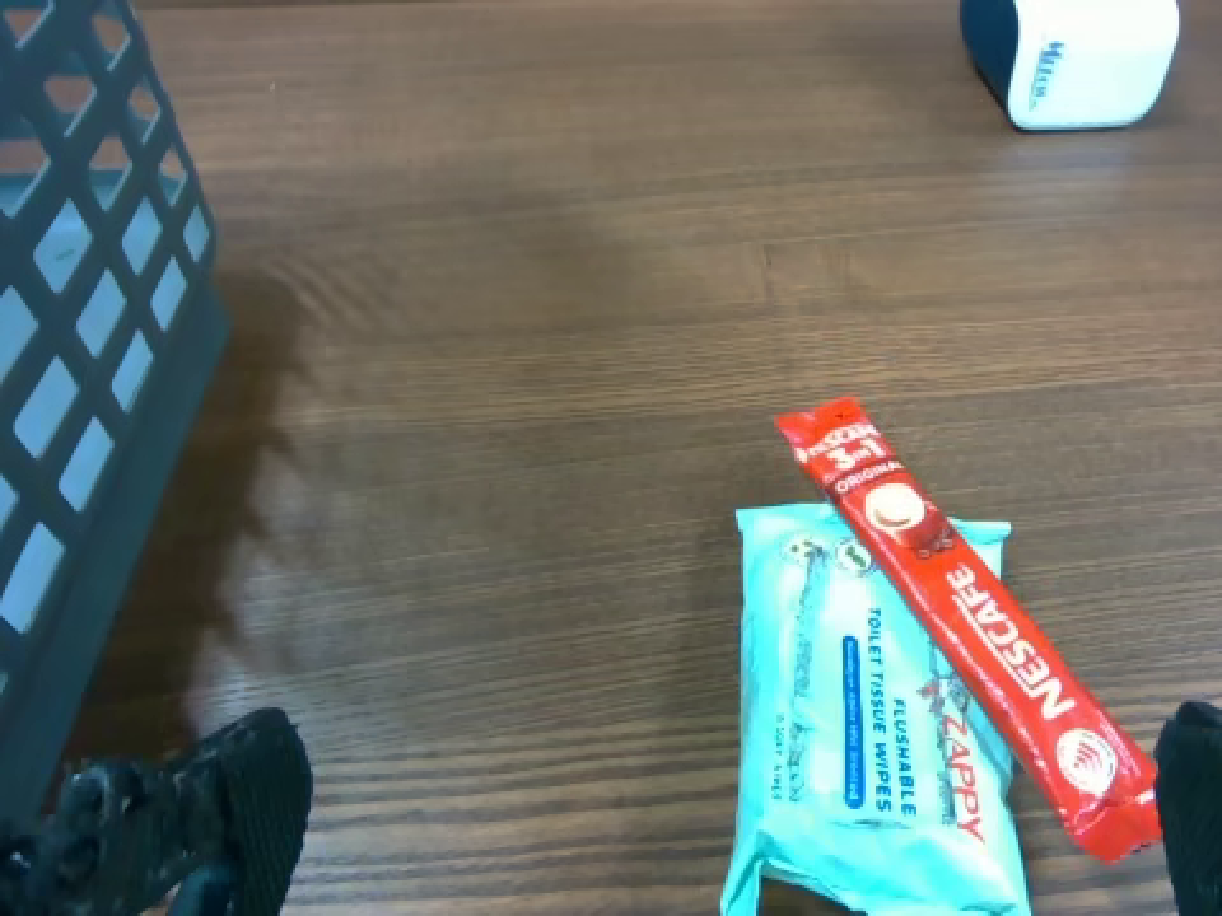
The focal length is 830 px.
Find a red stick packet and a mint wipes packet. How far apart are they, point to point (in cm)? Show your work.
Red stick packet: pixel (1080, 754), depth ≈ 20.0 cm
Mint wipes packet: pixel (877, 825), depth ≈ 18.8 cm
Gap across the image ≈ 5.3 cm
Depth gap = 20.0 - 18.8 = 1.2 cm
Distance = sqrt(gap across the image^2 + depth gap^2) = sqrt(5.3^2 + 1.2^2) = 5.4 cm
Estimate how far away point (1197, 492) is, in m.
0.298
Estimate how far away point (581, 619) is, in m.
0.257
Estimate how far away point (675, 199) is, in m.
0.401
